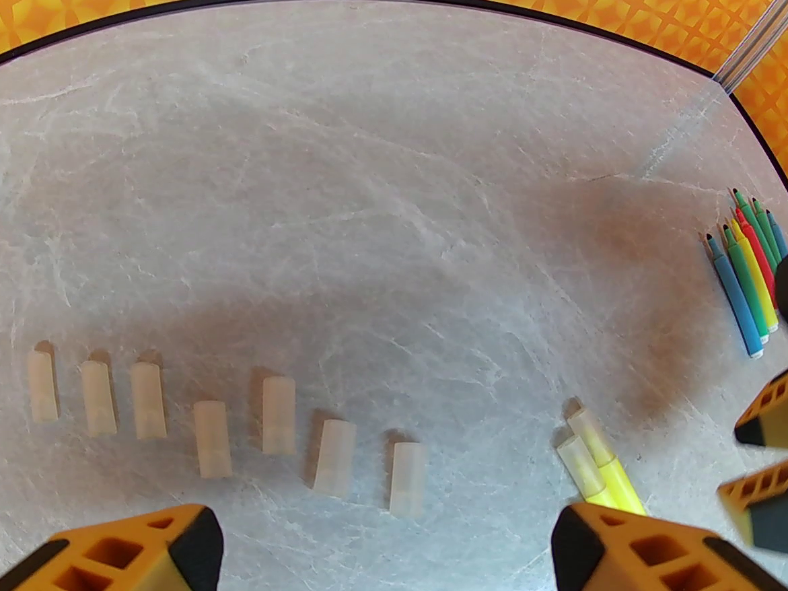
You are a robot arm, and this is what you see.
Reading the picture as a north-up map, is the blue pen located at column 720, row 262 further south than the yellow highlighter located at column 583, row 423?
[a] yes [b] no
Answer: [b] no
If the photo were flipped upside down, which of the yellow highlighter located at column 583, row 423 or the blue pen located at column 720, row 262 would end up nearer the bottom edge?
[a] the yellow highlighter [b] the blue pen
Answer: [b] the blue pen
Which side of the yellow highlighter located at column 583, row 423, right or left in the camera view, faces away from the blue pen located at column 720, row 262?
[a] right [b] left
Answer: [b] left
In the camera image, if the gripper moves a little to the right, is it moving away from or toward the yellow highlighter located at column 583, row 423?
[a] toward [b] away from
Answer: [a] toward
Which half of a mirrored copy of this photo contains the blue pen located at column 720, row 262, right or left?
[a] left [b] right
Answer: [a] left
